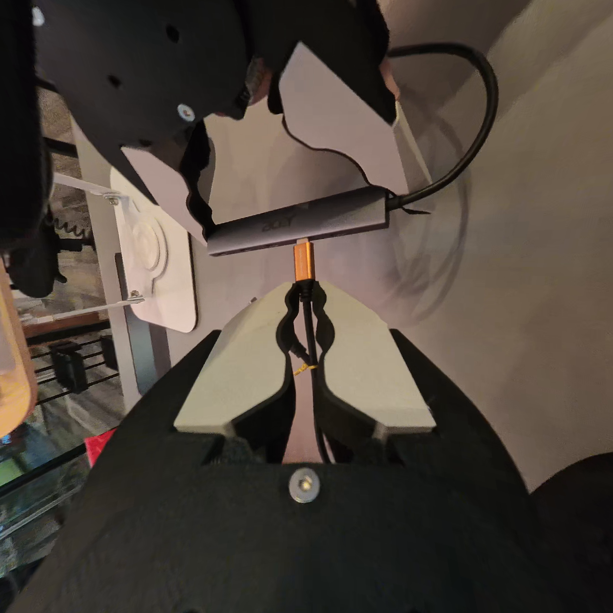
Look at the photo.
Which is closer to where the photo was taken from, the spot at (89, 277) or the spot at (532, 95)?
spot at (532, 95)

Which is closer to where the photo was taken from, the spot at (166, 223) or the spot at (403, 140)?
spot at (403, 140)

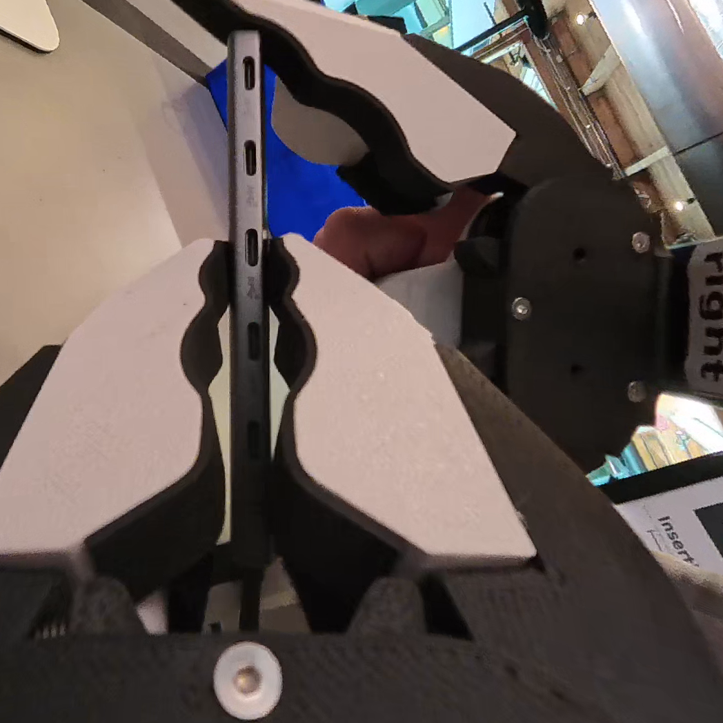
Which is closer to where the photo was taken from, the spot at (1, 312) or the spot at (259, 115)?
spot at (259, 115)

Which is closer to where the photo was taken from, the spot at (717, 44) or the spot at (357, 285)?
spot at (357, 285)

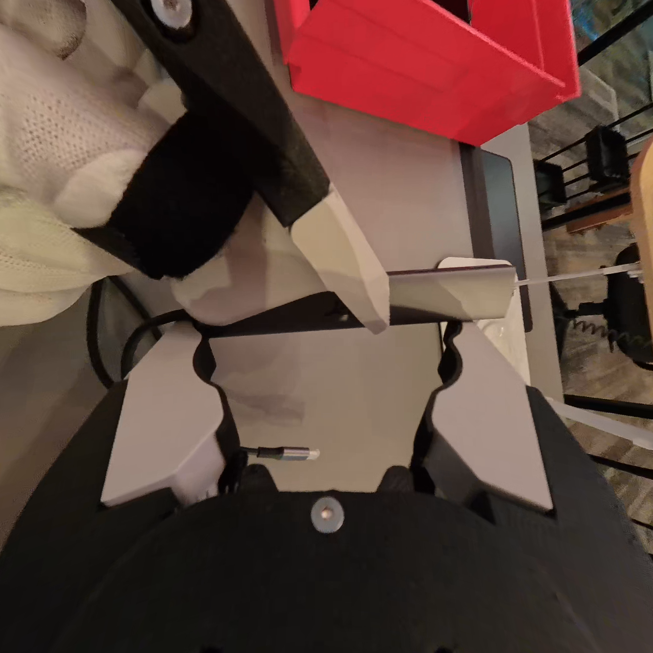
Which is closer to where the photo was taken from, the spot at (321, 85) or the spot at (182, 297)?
spot at (182, 297)

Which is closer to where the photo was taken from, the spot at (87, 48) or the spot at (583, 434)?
spot at (87, 48)

